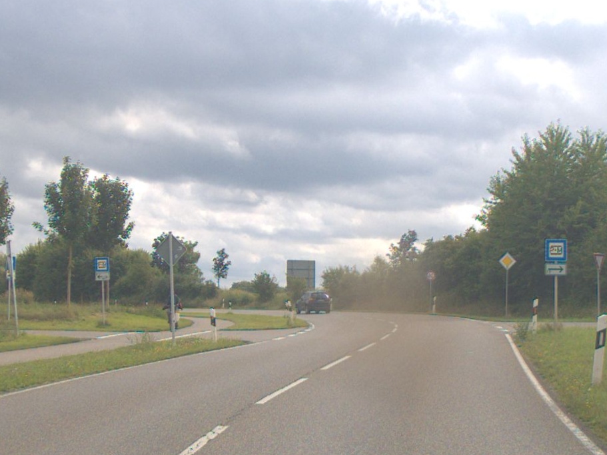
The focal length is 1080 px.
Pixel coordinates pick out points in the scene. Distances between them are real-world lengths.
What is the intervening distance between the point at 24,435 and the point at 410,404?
5092 millimetres

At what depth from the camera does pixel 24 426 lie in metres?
11.0

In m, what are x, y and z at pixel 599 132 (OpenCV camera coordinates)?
(15.78, -4.83, 58.34)

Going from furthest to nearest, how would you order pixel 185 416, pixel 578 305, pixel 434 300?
pixel 434 300
pixel 578 305
pixel 185 416

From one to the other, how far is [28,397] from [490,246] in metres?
50.6

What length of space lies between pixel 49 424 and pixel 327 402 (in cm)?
369

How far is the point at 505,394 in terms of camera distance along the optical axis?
14613 mm

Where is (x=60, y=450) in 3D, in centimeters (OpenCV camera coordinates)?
(-215, 188, 938)

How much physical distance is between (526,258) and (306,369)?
3956 centimetres

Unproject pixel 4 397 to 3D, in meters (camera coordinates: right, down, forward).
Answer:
(-3.93, 2.13, 13.96)

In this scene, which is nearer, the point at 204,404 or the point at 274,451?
the point at 274,451

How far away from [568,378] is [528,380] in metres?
0.82

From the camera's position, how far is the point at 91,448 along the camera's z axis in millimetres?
9512

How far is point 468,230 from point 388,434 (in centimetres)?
6738

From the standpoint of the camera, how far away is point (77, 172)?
163 feet

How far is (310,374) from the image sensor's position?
1783 cm

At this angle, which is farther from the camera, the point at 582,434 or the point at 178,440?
the point at 582,434

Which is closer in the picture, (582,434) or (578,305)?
(582,434)

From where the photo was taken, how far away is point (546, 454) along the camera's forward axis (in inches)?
382

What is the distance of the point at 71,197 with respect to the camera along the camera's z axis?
48783mm

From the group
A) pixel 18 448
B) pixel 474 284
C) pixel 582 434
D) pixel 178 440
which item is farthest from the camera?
pixel 474 284

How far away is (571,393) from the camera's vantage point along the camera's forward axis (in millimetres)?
14515

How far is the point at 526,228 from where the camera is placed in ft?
188
